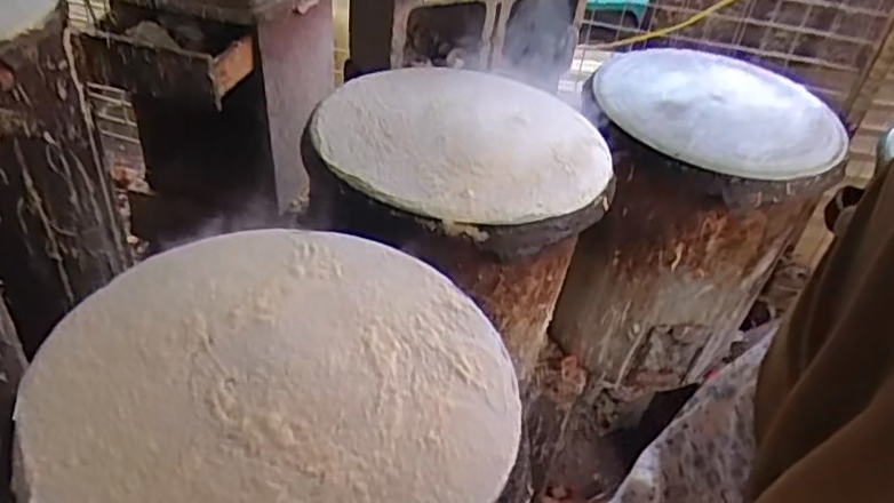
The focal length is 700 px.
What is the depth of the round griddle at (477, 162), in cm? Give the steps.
Edge pixels: (301, 145), (615, 182)
True span ≈ 40.2 cm
Span in pixels = sqrt((615 - 301)^2 + (182 - 145)^2) = 316 px
Depth = focal length * true span / span in pixels = 700 * 40.2 / 316 = 89.1 cm
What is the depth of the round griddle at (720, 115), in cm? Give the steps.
Edge pixels: (591, 77), (848, 151)
True span ≈ 42.1 cm
Span in pixels = sqrt((848 - 591)^2 + (151 - 77)^2) = 267 px
Depth = focal length * true span / span in pixels = 700 * 42.1 / 267 = 110.4 cm
